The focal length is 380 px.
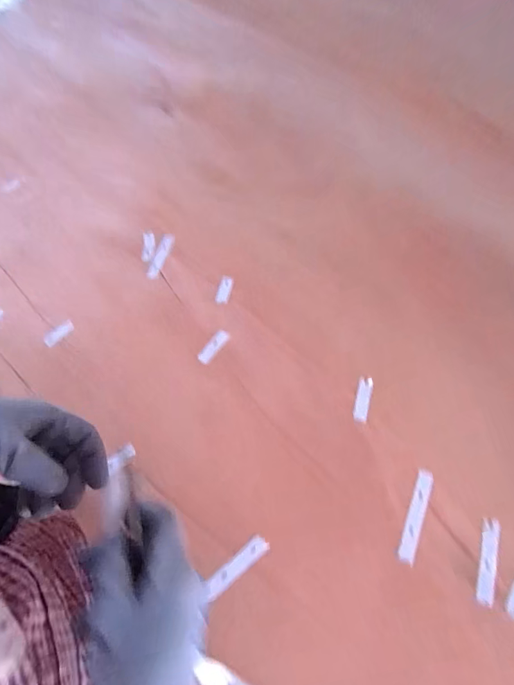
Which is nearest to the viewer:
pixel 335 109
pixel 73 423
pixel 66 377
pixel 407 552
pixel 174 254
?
pixel 73 423

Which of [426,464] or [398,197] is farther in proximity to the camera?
[398,197]

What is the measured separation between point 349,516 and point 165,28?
938mm

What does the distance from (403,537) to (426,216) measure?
0.377 metres

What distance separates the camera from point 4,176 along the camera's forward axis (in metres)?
0.576

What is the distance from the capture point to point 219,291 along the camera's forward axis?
47.0 cm

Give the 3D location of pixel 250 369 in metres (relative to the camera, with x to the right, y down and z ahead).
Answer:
(-0.007, 0.030, 0.425)

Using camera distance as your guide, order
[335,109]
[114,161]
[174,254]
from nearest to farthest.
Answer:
[174,254], [114,161], [335,109]

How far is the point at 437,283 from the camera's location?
0.455 meters

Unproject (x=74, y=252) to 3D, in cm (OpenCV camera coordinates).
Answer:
(-24.3, -12.0, 51.1)

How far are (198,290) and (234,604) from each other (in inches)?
12.98

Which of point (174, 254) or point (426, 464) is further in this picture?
point (174, 254)

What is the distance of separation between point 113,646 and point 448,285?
1.493 ft

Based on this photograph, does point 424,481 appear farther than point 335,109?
No

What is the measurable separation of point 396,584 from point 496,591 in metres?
0.084

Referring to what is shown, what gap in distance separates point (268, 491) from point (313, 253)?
0.292 metres

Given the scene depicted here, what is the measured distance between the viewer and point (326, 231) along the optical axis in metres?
0.505

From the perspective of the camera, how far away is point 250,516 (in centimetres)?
37.6

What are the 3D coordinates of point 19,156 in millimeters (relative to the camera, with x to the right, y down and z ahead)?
(-371, -290, 598)

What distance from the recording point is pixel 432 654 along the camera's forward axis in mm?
317

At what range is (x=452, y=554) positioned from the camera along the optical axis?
347 millimetres

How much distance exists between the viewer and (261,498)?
38.3 cm

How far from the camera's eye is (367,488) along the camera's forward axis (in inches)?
14.85
